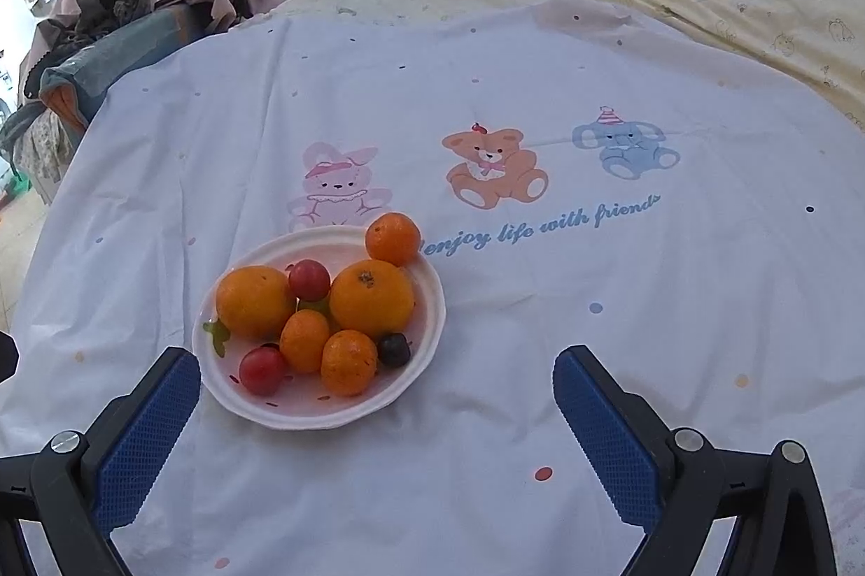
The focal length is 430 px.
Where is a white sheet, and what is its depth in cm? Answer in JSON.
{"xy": [453, 553], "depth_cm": 18.5}
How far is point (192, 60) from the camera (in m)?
0.719
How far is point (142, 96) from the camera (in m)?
0.569
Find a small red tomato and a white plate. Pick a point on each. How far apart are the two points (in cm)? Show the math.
Small red tomato: at (262, 367), depth ≈ 28.1 cm
White plate: at (301, 402), depth ≈ 28.5 cm
Offset across the image ≈ 3.7 cm
Depth offset = 28.5 − 28.1 = 0.4 cm
Total distance = √(offset across the image² + depth offset²) = √(3.7² + 0.4²) = 3.7 cm
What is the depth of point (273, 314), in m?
0.312
